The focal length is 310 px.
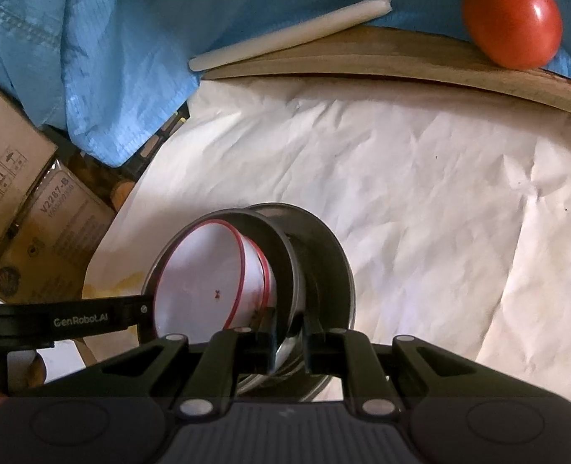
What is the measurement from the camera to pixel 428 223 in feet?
0.667

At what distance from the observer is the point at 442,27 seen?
0.180 meters

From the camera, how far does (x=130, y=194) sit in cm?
34.9

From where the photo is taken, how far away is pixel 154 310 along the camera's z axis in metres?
0.178

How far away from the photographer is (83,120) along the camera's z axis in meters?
0.275

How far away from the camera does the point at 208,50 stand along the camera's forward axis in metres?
0.315

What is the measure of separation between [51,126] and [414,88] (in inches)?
14.38

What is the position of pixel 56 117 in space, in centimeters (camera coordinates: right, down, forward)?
(-23.7, -12.0, 24.0)

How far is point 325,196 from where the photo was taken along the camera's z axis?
0.257 m

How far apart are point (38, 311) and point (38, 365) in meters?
0.046

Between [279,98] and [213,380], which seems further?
[279,98]

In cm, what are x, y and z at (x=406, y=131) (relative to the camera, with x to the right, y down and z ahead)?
(10.3, -8.6, 24.0)

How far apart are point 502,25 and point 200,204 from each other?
12.36 inches

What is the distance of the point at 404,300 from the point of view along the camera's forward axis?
19.1 centimetres

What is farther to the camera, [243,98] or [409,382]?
[243,98]

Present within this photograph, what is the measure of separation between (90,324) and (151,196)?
0.764 feet

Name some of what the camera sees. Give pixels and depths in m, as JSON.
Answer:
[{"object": "red tomato", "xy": [512, 19], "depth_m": 0.107}, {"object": "steel plates", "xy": [326, 256], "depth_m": 0.181}, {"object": "white stick", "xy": [288, 33], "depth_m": 0.247}, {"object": "white bowls", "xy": [200, 274], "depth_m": 0.172}]

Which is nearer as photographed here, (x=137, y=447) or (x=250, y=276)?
(x=137, y=447)
